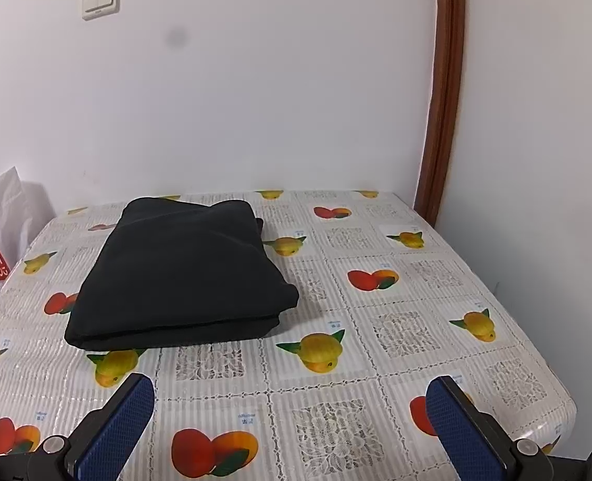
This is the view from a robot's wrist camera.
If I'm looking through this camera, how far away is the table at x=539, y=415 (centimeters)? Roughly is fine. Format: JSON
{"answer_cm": 27}
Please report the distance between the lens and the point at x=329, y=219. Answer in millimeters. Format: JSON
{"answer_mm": 676}
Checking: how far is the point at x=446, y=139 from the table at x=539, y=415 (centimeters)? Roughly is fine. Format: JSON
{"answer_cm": 68}
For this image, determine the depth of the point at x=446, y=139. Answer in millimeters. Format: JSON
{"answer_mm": 752}
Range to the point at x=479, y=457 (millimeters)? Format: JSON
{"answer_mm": 64}
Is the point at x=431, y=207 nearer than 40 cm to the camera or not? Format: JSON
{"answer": false}
